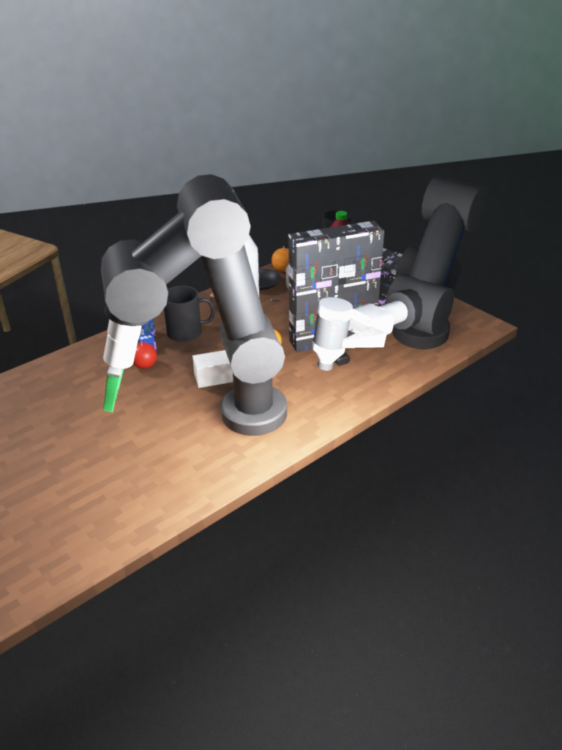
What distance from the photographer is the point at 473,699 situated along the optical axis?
1655 mm

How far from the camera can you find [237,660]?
174.3 centimetres

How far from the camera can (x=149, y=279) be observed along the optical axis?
3.960 ft

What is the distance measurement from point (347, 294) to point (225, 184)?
50.8cm

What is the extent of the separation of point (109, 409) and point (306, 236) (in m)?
0.563

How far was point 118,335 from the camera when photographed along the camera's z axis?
50.75 inches

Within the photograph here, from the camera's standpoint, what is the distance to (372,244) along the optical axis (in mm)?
1592

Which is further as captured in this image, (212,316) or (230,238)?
(212,316)

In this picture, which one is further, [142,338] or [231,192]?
[142,338]

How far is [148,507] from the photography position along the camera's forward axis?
4.295 ft

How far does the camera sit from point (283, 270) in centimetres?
199.8

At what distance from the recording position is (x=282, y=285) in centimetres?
196.0

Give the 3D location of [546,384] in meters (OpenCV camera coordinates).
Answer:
(0.966, 0.036, 2.603)

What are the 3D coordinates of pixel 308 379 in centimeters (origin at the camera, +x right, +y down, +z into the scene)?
(6.2, 0.9, 161.7)

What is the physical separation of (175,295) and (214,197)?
2.029 ft

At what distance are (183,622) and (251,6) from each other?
306.1 centimetres

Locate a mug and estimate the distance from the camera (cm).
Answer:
(184,314), 169.9 cm

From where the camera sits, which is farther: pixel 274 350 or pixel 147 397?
pixel 147 397
